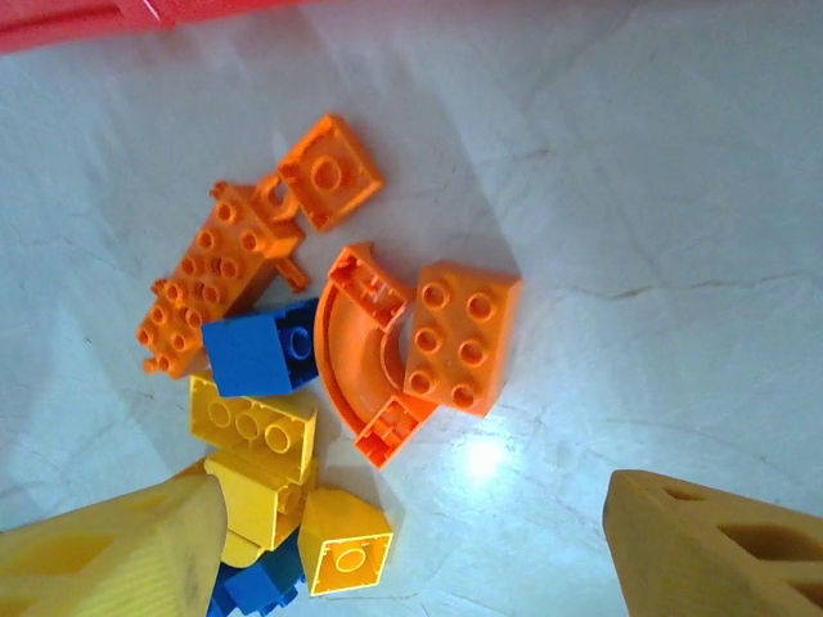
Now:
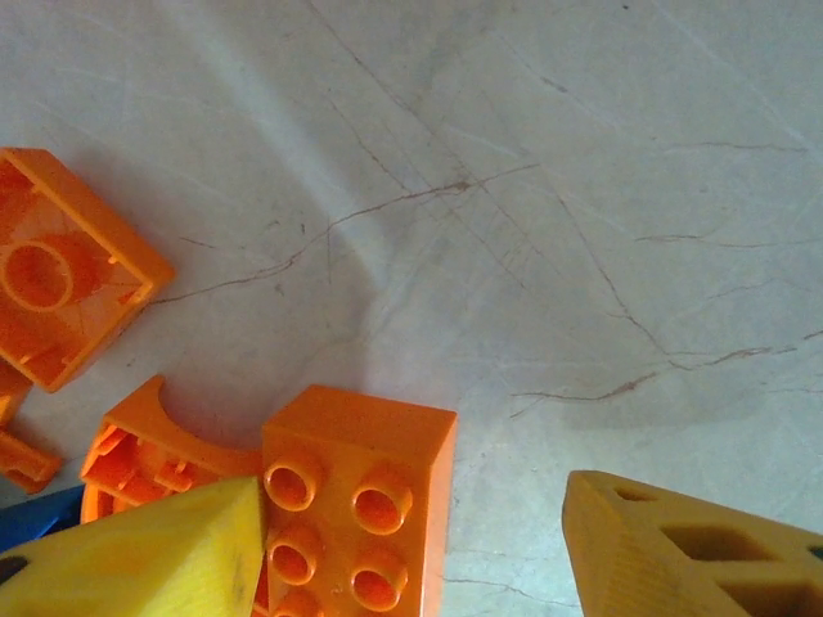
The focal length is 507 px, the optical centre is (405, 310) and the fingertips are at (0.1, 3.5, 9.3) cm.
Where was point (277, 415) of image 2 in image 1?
[427, 265]
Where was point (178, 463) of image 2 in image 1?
[372, 278]
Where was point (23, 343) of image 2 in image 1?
[310, 206]
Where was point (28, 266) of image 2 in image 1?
[322, 171]
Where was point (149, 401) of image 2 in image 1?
[365, 248]
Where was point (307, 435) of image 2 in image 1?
[444, 272]
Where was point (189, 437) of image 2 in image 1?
[381, 267]
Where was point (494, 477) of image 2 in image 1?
[539, 339]
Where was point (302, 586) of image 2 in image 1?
[431, 358]
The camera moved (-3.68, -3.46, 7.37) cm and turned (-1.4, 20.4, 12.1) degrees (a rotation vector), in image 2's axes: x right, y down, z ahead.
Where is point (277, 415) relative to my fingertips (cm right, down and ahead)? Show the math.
Match in image 1: (427, 265)
Lens distortion: small
Corrected for the turn = (427, 265) rotated by (1.4, -20.4, -12.1) degrees = (230, 266)
Parallax in y = 266 - 415 = -149 px
Pixels from centre = 266 - 310 = -44 px
Depth = (focal length * move down - pixels from centre * move ahead) / parallax = (507 * (-3.46) - (-44) * 7.37) / (-149) = (-1754.22 - (-324.28)) / (-149) = -1429.94 / (-149) = 9.6 cm
Right of the camera = (x - centre x) * depth / focal length = (277 - 405) * 9.6 / 507 = -2.4 cm
Down from the camera = (y - centre y) * depth / focal length = (415 - 310) * 9.6 / 507 = 2.0 cm
From the fingertips = (right, down, depth) - fingertips = (-2.4, 2.0, 9.6) - (0.1, 3.5, 9.3) = (-2.5, -1.5, 0.3) cm
Would the fingertips close on that exact spot? maybe
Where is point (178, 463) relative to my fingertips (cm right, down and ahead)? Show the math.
Match in image 1: (372, 278)
Lens distortion: small
Corrected for the turn = (372, 278) rotated by (1.4, -20.4, -12.1) degrees = (171, 291)
Parallax in y = 291 - 463 = -172 px
Pixels from centre = 291 - 310 = -19 px
Depth = (focal length * move down - pixels from centre * move ahead) / parallax = (507 * (-3.46) - (-19) * 7.37) / (-172) = (-1754.22 - (-140.03)) / (-172) = -1614.19 / (-172) = 9.4 cm
Right of the camera = (x - centre x) * depth / focal length = (178 - 405) * 9.4 / 507 = -4.2 cm
Down from the camera = (y - centre y) * depth / focal length = (463 - 310) * 9.4 / 507 = 2.8 cm
From the fingertips = (right, down, depth) - fingertips = (-4.2, 2.8, 9.4) - (0.1, 3.5, 9.3) = (-4.3, -0.7, 0.1) cm
Would the fingertips close on that exact spot? maybe
